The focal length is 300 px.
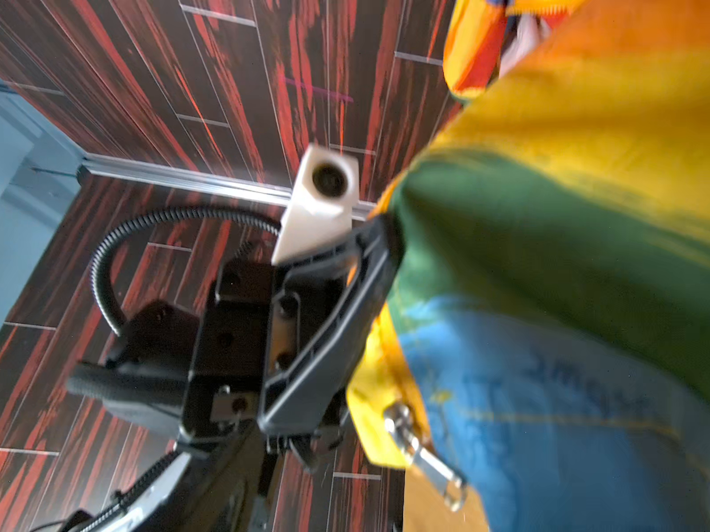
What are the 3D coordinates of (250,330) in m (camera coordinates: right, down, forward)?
(-0.042, 0.025, 0.127)

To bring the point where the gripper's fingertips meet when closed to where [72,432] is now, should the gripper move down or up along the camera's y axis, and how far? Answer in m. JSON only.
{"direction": "down", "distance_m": 0.279}

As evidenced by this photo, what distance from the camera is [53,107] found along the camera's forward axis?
0.728 m

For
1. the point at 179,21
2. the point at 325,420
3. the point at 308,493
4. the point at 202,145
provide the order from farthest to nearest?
the point at 202,145 → the point at 308,493 → the point at 179,21 → the point at 325,420

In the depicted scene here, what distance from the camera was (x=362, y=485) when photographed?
0.682 metres

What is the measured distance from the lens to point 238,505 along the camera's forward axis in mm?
84

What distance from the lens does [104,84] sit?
0.642 m

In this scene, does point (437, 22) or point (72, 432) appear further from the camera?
point (72, 432)

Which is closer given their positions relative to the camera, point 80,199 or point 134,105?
point 134,105

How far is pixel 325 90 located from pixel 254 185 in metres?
0.412

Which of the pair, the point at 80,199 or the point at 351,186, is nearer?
the point at 351,186

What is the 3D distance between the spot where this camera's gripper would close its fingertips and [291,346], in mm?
44

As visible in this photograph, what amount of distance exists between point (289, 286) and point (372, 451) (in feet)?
0.213

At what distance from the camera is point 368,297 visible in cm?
8.2

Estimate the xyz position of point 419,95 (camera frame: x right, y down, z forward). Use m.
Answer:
(0.125, -0.301, 0.550)

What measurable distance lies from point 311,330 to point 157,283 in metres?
0.842

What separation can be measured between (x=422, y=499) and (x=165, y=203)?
92.9 centimetres

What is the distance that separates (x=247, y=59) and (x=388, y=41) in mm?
250

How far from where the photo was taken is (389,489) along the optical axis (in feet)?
2.238

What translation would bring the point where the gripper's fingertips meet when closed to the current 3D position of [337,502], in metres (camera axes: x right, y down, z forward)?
(-0.044, 0.442, 0.575)

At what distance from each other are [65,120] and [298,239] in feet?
3.056

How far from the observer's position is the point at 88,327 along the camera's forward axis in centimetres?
76.4

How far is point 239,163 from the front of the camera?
32.19 inches

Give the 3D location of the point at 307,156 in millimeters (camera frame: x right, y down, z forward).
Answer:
(-25, -57, 168)

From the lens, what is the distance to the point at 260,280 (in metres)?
0.134

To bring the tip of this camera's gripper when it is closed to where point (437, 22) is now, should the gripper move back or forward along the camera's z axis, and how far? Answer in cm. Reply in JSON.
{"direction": "forward", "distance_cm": 34.2}

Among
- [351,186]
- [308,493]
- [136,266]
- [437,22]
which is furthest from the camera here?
[136,266]
